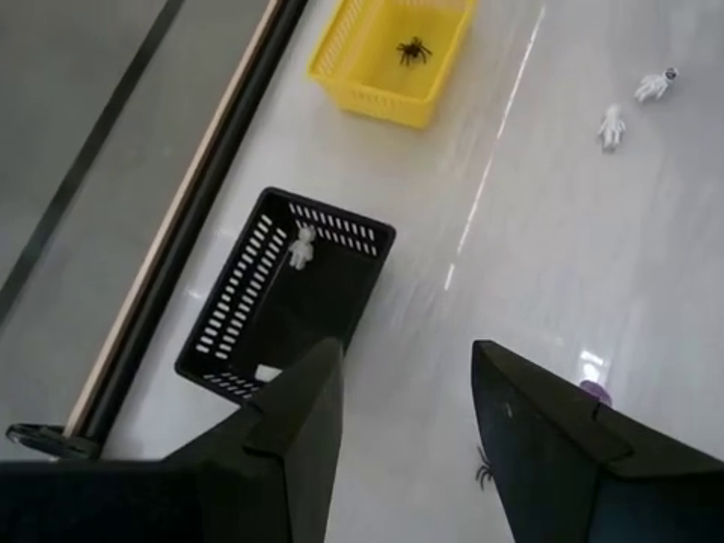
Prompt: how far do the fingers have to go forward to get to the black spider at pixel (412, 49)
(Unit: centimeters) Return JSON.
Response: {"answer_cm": 40.5}

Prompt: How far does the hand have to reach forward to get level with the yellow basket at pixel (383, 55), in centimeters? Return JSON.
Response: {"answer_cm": 40.9}

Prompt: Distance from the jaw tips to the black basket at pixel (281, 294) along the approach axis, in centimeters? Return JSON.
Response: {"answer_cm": 27.9}

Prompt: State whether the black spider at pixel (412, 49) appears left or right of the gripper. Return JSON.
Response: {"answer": "right"}

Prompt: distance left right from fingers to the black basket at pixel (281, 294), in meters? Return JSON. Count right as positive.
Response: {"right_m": -0.080}

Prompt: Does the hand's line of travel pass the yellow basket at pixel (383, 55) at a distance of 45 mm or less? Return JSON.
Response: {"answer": false}

